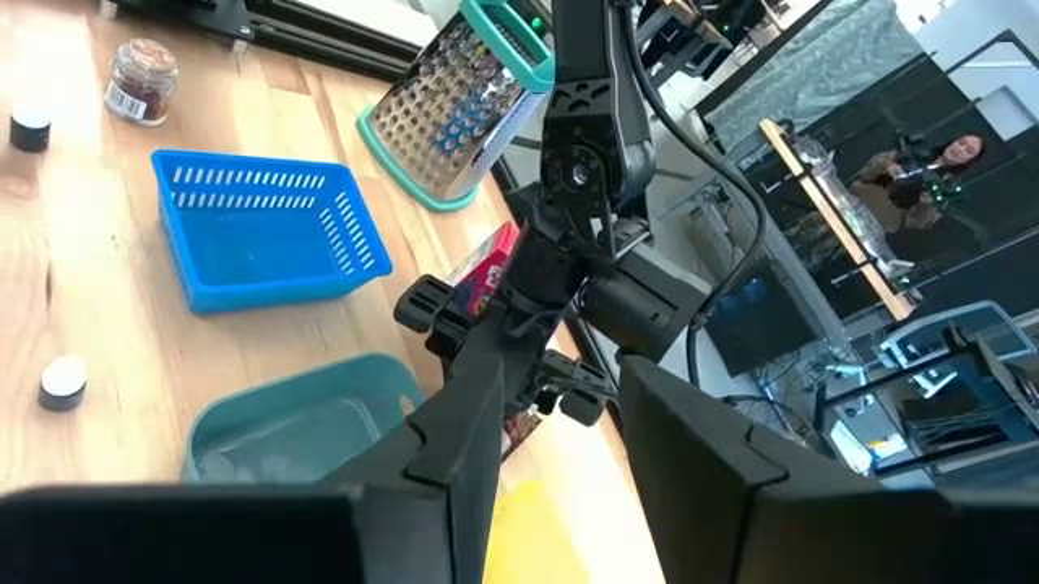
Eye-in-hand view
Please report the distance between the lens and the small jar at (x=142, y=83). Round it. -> Approx. 39 centimetres.
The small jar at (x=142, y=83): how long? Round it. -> Approx. 6 centimetres.
